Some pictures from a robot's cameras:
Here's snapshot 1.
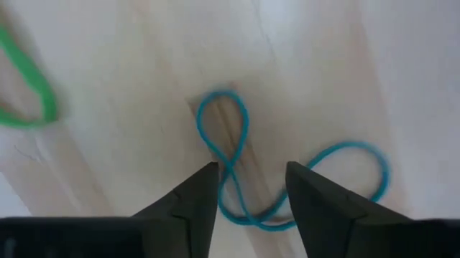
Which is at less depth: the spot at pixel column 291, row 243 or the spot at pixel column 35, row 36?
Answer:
The spot at pixel column 35, row 36
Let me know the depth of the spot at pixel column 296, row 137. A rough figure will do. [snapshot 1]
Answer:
4in
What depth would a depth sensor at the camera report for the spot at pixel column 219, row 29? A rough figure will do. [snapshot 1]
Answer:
4in
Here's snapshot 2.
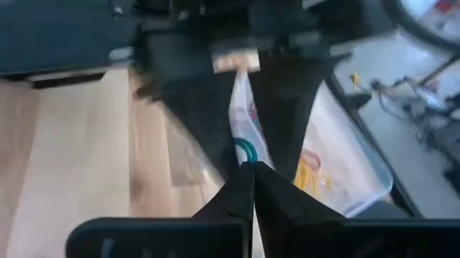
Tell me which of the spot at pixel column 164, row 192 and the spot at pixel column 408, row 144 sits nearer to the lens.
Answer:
The spot at pixel column 164, row 192
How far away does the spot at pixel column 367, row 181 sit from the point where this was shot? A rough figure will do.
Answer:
15in
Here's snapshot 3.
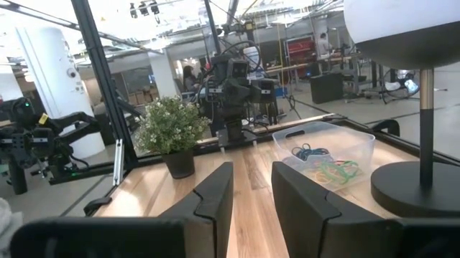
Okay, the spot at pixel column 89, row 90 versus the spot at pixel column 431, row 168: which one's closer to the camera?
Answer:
The spot at pixel column 431, row 168
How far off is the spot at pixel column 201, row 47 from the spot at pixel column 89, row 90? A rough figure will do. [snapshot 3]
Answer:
88in
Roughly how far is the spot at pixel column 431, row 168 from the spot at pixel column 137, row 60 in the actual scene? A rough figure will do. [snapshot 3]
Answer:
189in
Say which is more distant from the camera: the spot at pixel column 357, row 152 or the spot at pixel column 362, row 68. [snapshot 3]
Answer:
The spot at pixel column 362, row 68
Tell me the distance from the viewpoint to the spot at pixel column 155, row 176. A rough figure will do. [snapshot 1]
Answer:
4in
